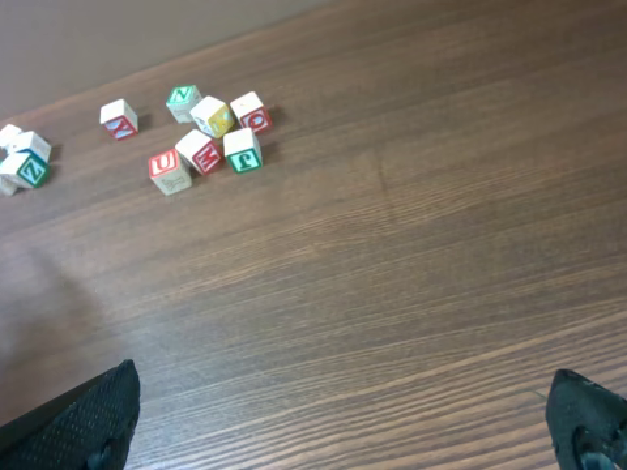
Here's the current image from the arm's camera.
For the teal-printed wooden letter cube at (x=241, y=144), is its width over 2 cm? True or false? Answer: True.
